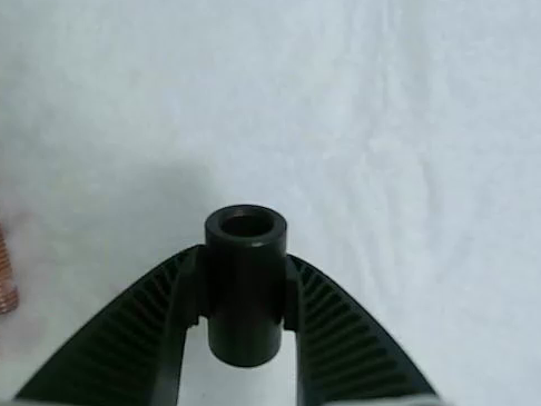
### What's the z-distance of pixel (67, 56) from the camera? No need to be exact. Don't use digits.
one hundred forty-seven millimetres

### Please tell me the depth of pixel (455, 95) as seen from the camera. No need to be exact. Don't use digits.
one hundred forty-eight millimetres

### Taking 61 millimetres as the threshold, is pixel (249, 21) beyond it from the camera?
yes

